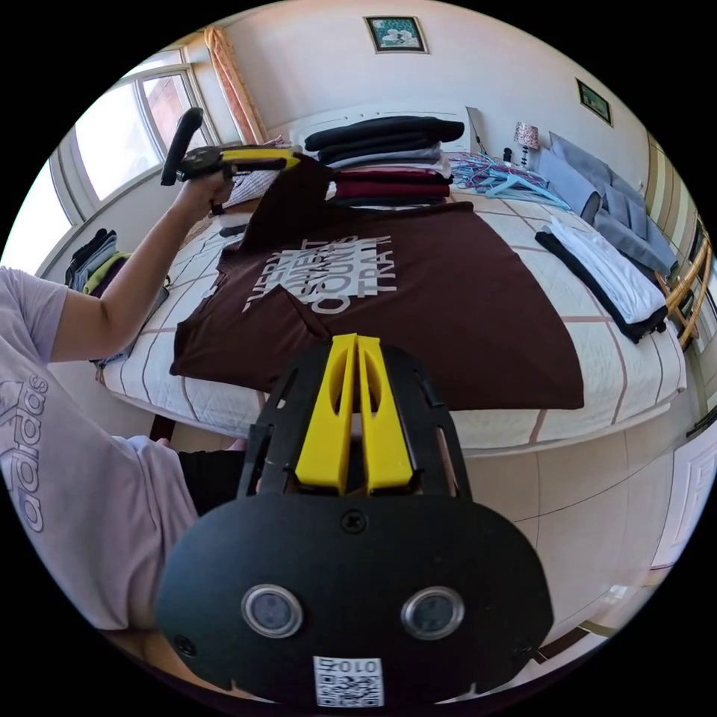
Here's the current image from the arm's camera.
Between the surface at x=374, y=218 and the surface at x=229, y=342, the object deeper in the scene is the surface at x=374, y=218.
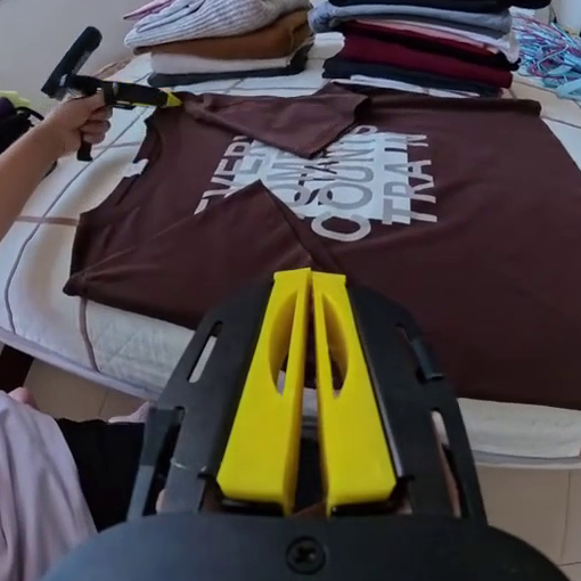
Between the surface at x=521, y=268 and the surface at x=88, y=314, the object deeper in the scene is the surface at x=88, y=314.
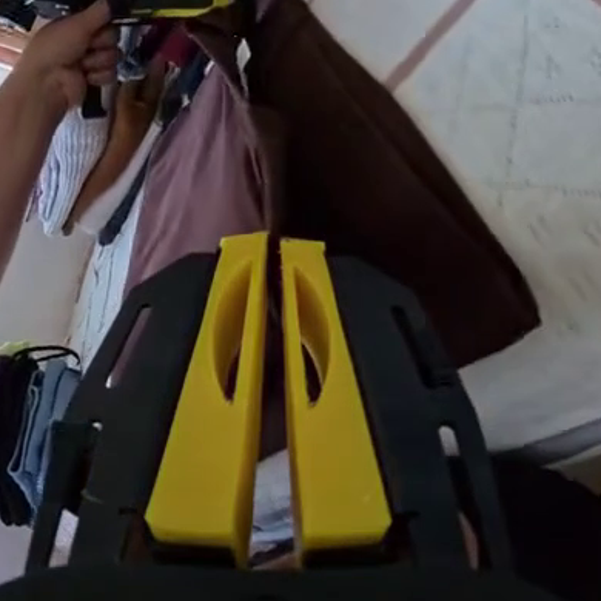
Between the surface at x=104, y=299 and the surface at x=313, y=500, the object deeper in the scene is the surface at x=104, y=299.
